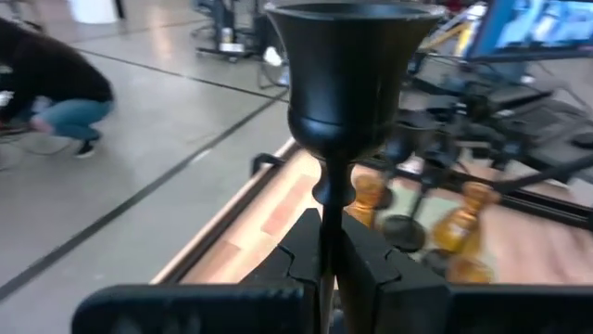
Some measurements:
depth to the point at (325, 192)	8.8 centimetres
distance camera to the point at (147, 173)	211.7 centimetres
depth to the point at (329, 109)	7.3 centimetres
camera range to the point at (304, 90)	7.5 centimetres
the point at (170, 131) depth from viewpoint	261.6 centimetres
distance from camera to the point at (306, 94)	7.4 centimetres
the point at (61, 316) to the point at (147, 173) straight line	102.4 centimetres
